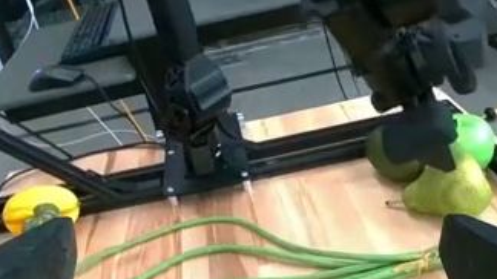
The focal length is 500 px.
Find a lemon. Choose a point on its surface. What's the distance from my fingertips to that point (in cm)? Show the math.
Where the fingertips would meet: at (265, 234), depth ~ 10.9 cm
Lemon: at (52, 195), depth ~ 67.1 cm
Ahead = object depth - fingertip depth = 67.1 - 10.9 = 56.2 cm
Right of the fingertips ~ -23.4 cm
Down from the fingertips ~ 4.4 cm
Straight-line distance = sqrt(ahead**2 + right**2 + down**2) = sqrt(56.2**2 + (-23.4)**2 + 4.4**2) = 61.0 cm
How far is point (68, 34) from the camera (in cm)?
138.7
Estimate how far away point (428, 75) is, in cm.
48.0
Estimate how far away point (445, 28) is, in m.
0.471
